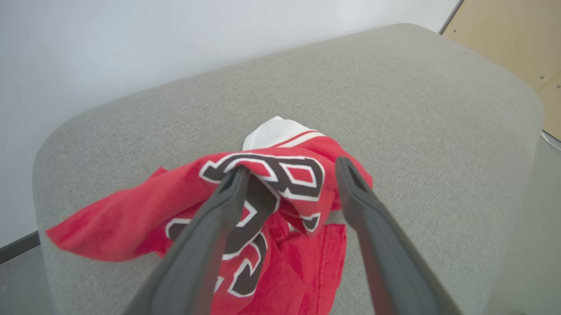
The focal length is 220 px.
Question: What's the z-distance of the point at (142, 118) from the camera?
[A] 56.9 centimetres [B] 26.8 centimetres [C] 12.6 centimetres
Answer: [B] 26.8 centimetres

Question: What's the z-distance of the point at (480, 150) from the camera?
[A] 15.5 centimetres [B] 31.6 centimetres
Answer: [B] 31.6 centimetres

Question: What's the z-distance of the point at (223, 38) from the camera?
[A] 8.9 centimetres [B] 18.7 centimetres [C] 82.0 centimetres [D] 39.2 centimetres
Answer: [D] 39.2 centimetres

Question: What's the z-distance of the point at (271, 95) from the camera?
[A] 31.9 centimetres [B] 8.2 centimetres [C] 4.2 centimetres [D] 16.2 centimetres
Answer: [A] 31.9 centimetres

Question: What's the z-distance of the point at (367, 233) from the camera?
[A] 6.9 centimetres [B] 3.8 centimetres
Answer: [A] 6.9 centimetres

